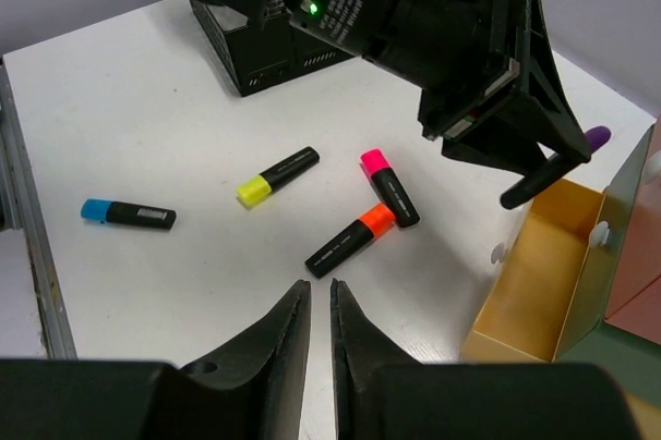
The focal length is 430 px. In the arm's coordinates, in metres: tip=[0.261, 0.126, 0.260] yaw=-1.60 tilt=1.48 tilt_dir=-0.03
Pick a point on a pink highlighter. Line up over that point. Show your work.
Pink highlighter: at (389, 188)
Where the gripper would land: (341, 430)
Gap right in the picture ≈ 0.053 m
Gap up in the picture ≈ 0.242 m
Picture right, in the arm's axes = (cos(yaw), sin(yaw)) = (cos(-1.60), sin(-1.60)) = (-0.029, -1.000)
Picture up, in the arm's axes = (-sin(yaw), cos(yaw)) = (1.000, -0.029)
Move = gap right · picture right + gap up · picture up = 0.053 · (-0.029, -1.000) + 0.242 · (1.000, -0.029) = (0.240, -0.060) m
New position = tip + move = (0.261, 0.126) + (0.240, -0.060) = (0.501, 0.066) m
Length of the move = √(0.240² + (-0.060)²) = 0.247 m
Already lined up (within 0.02 m)? 0.247 ≥ 0.02, so no
